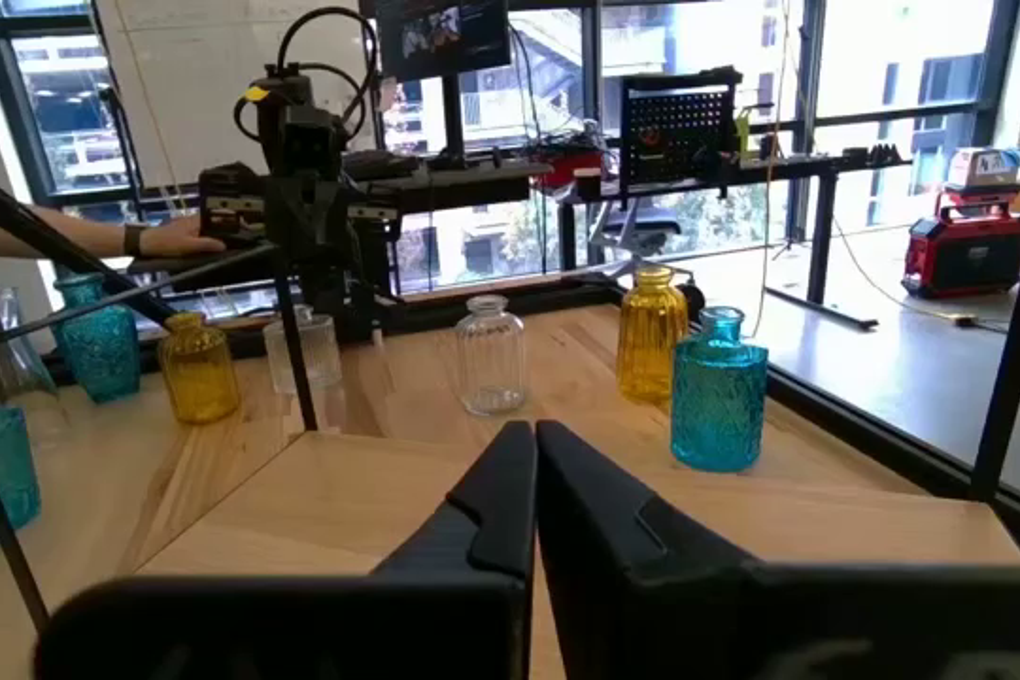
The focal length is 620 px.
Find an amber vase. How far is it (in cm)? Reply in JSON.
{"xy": [656, 305], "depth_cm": 52.9}
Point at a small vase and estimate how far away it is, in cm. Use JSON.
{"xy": [718, 365], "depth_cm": 41.7}
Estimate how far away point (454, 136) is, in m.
1.48
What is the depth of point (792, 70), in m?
3.80
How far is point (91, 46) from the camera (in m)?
2.93
